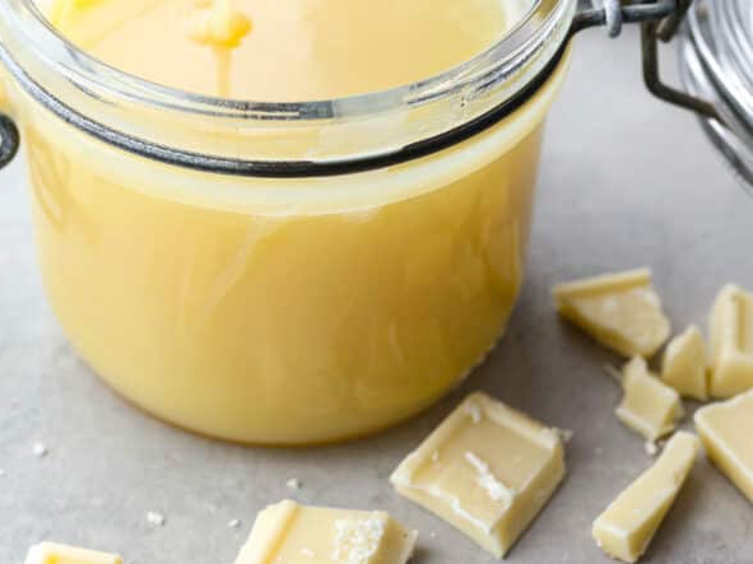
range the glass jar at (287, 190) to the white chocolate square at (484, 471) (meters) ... 0.06
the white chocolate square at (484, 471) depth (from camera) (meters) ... 0.39
